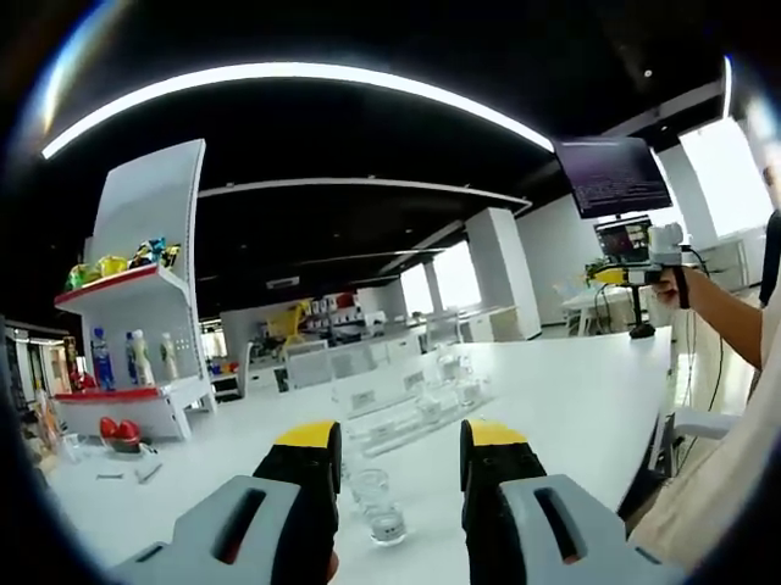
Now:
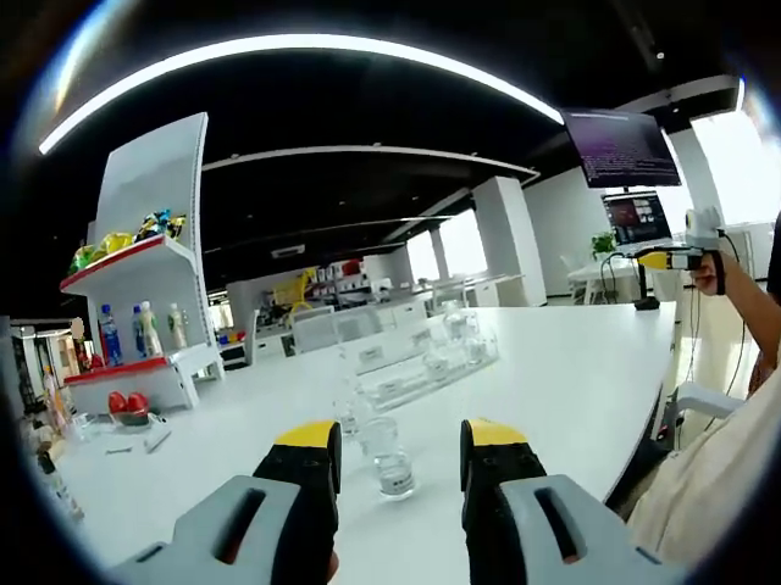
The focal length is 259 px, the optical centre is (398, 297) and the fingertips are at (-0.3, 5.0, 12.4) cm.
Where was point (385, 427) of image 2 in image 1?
[376, 480]
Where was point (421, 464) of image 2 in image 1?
[413, 513]
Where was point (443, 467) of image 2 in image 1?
[436, 514]
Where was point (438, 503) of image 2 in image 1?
[430, 549]
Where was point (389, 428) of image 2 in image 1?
[381, 481]
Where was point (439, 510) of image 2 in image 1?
[431, 555]
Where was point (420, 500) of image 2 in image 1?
[413, 544]
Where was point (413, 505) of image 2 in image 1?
[405, 549]
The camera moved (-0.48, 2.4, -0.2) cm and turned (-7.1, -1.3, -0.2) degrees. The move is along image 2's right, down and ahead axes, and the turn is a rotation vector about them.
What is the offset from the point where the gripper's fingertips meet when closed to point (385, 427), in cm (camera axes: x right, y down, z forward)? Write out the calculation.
Match in image 1: (376, 480)
Lens distortion: too large to triangulate
Depth ≈ 22.2 cm
Right of the camera ≈ -1.3 cm
Down from the camera ≈ 12.3 cm
Offset = (right, down, depth) - fingertips = (-1.3, 12.3, 22.2) - (-0.3, 5.0, 12.4) = (-1.0, 7.3, 9.8) cm
Would closing now pinch that exact spot? no
